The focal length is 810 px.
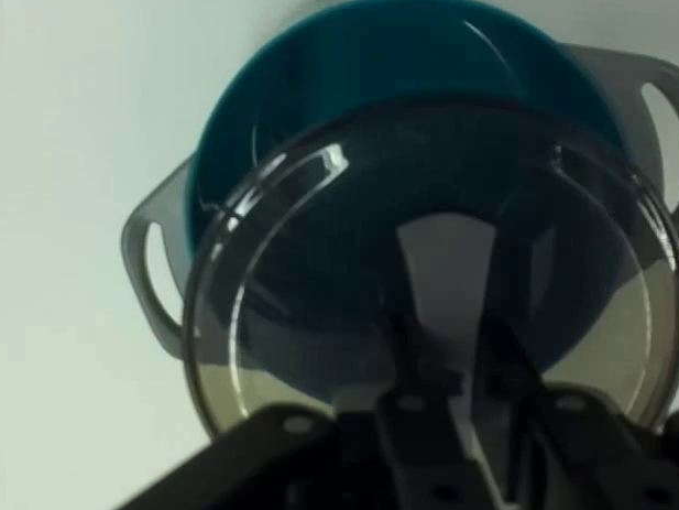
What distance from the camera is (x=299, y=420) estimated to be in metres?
0.120

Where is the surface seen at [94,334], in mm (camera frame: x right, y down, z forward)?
(-97, 31, 312)

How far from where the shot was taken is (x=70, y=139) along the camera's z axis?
11.12 inches

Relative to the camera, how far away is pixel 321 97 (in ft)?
0.642

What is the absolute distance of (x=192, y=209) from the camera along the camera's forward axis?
20.6 centimetres

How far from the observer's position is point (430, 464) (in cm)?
10.6

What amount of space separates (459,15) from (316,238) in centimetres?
6.0

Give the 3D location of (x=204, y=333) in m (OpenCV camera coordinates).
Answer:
(-0.030, 0.017, 0.179)

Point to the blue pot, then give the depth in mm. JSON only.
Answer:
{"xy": [379, 50], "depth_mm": 189}

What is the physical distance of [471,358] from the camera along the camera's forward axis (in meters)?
0.162

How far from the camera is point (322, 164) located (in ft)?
0.548

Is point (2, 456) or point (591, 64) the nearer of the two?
point (591, 64)

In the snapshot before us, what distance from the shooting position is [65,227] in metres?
0.295

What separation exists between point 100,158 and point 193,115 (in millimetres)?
38

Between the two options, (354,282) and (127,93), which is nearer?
(354,282)

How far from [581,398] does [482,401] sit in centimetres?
2.6

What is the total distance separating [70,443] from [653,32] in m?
0.269

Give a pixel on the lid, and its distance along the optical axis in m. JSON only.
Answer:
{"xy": [302, 197], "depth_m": 0.169}

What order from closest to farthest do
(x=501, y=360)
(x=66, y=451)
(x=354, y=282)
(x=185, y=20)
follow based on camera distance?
(x=501, y=360)
(x=354, y=282)
(x=185, y=20)
(x=66, y=451)
